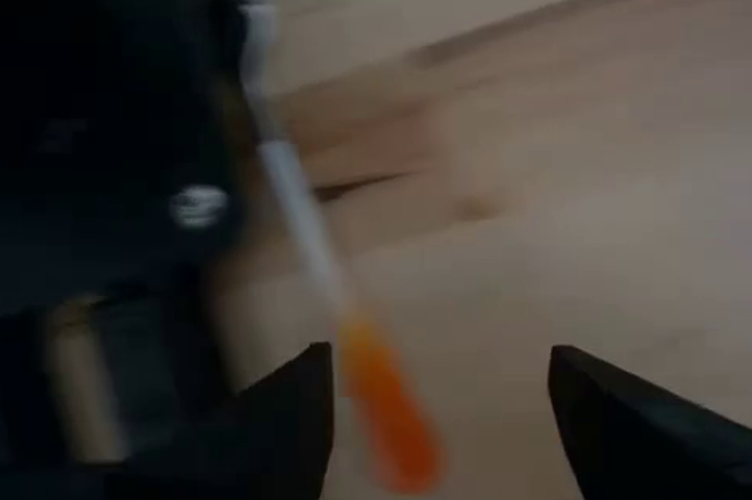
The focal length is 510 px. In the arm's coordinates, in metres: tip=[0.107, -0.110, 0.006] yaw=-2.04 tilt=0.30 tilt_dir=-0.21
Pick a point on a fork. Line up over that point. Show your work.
Fork: pixel (368, 394)
Where the gripper would land: (451, 342)
Gap right in the image ≈ -0.025 m
Gap up in the image ≈ -0.016 m
Image right, in the arm's axes = (cos(yaw), sin(yaw)) = (cos(-2.04), sin(-2.04)) = (-0.452, -0.892)
Image up, in the arm's axes = (-sin(yaw), cos(yaw)) = (0.892, -0.452)
Move = gap right × image right + gap up × image up = -0.025 × (-0.452, -0.892) + (-0.016) × (0.892, -0.452) = (-0.003, 0.030) m
Goal = tip + move = (0.107, -0.110) + (-0.003, 0.030) = (0.104, -0.080) m
Length of the move = √((-0.003)² + 0.030²) = 0.030 m
Already lined up (within 0.02 m)? 0.030 ≥ 0.02, so no
